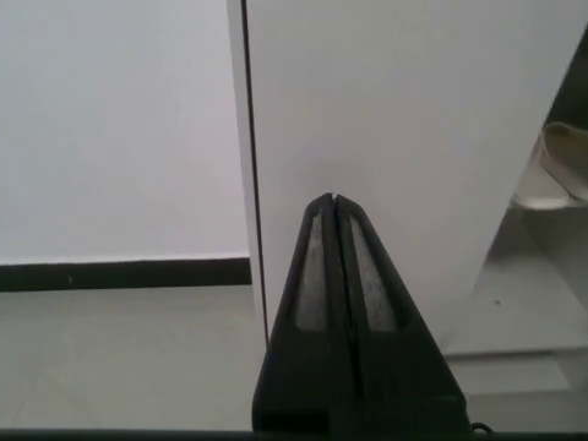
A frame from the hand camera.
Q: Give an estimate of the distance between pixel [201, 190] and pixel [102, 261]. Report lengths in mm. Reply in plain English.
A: approx 283 mm
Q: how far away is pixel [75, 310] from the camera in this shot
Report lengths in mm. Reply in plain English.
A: Somewhere near 831 mm.
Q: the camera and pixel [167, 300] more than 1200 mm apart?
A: No
